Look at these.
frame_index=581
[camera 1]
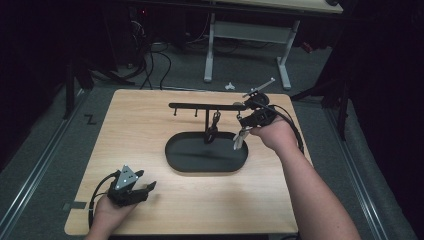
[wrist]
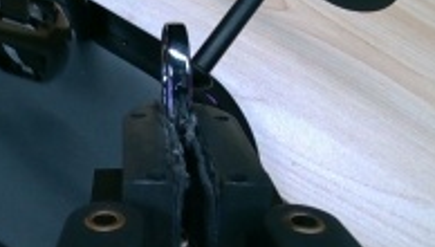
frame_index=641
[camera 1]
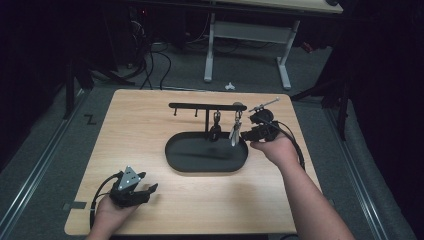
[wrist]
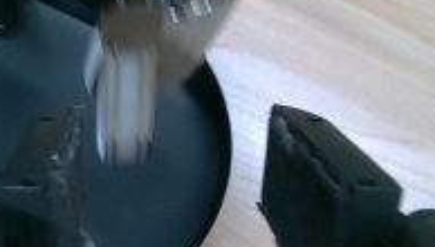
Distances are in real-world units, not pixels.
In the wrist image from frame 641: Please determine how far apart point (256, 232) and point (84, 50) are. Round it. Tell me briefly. 13 centimetres or so.
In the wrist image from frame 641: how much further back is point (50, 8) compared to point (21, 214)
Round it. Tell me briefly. Point (50, 8) sits 18 centimetres further back.
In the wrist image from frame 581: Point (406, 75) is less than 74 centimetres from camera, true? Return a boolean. True
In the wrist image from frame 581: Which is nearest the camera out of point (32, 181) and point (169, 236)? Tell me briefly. Point (169, 236), by the look of it.
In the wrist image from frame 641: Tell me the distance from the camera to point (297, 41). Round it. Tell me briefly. Maybe 27 centimetres.
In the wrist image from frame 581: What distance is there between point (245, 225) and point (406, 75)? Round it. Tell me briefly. Just about 27 centimetres.
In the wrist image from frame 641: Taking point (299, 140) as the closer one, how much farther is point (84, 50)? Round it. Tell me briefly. It's 16 centimetres deeper.
